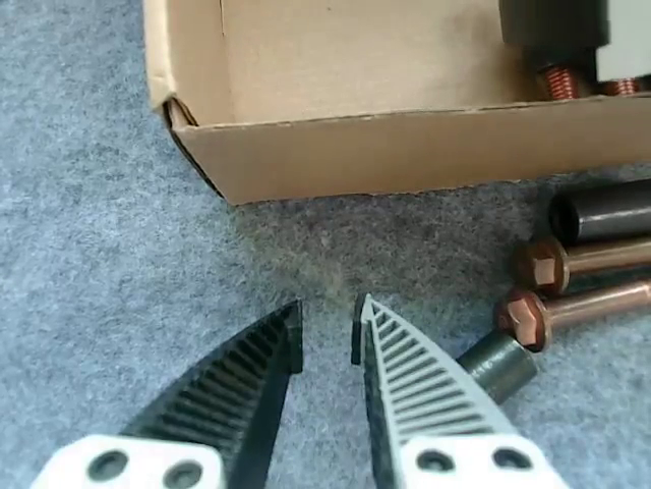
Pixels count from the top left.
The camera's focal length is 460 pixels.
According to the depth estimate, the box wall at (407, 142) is 110 millimeters from the camera.
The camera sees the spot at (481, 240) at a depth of 151 millimeters.
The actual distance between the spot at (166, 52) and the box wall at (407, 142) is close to 57 millimeters.
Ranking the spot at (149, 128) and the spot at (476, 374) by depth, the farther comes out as the spot at (149, 128).
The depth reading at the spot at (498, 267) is 149 millimeters.
